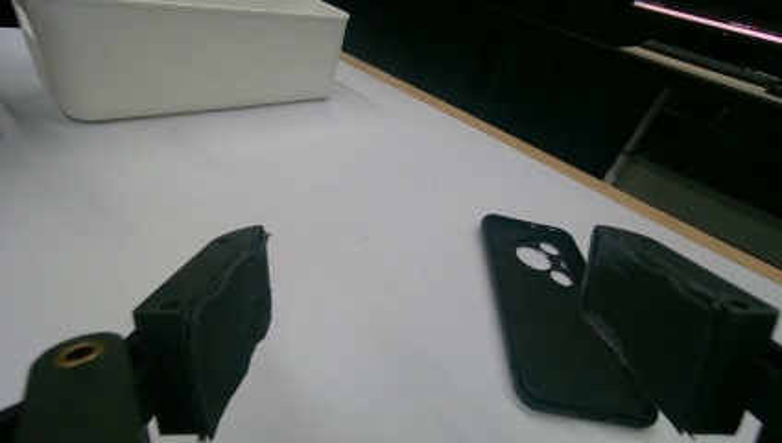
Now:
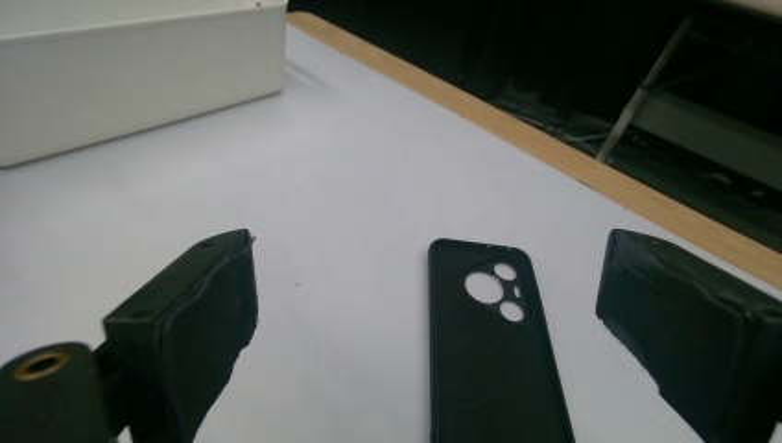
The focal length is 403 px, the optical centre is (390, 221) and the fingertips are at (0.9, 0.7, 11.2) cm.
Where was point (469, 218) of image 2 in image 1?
[509, 207]
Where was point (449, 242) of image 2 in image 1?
[498, 218]
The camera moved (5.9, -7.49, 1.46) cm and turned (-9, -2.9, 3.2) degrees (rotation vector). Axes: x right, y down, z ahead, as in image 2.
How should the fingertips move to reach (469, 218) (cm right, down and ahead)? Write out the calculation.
In image 1: (509, 207)
Lens distortion: small
Corrected for the turn = (509, 207) rotated by (9, 2.9, -3.2) degrees = (531, 134)
Parallax in y = 134 - 218 = -84 px
Pixels from centre = 134 - 221 = -87 px
Depth = (focal length * move down - pixels from centre * move ahead) / parallax = (403 * (-7.49) - (-87) * 1.46) / (-84) = (-3018.47 - (-127.02)) / (-84) = -2891.45 / (-84) = 34.4 cm
Right of the camera = (x - centre x) * depth / focal length = (469 - 390) * 34.4 / 403 = 6.7 cm
Down from the camera = (y - centre y) * depth / focal length = (218 - 221) * 34.4 / 403 = -0.3 cm
From the fingertips = (right, down, depth) - fingertips = (6.7, -0.3, 34.4) - (0.9, 0.7, 11.2) = (5.8, -1.0, 23.2) cm
Would closing now pinch that exact spot? no
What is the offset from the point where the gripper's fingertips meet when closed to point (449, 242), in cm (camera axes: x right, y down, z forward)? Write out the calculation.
In image 1: (498, 218)
Lens distortion: small
Corrected for the turn = (498, 218) rotated by (9, 2.9, -3.2) degrees = (520, 147)
Parallax in y = 147 - 242 = -95 px
Pixels from centre = 147 - 221 = -74 px
Depth = (focal length * move down - pixels from centre * move ahead) / parallax = (403 * (-7.49) - (-74) * 1.46) / (-95) = (-3018.47 - (-108.04)) / (-95) = -2910.43 / (-95) = 30.6 cm
Right of the camera = (x - centre x) * depth / focal length = (449 - 390) * 30.6 / 403 = 4.5 cm
Down from the camera = (y - centre y) * depth / focal length = (242 - 221) * 30.6 / 403 = 1.6 cm
From the fingertips = (right, down, depth) - fingertips = (4.5, 1.6, 30.6) - (0.9, 0.7, 11.2) = (3.6, 0.9, 19.4) cm
Would closing now pinch that exact spot? no
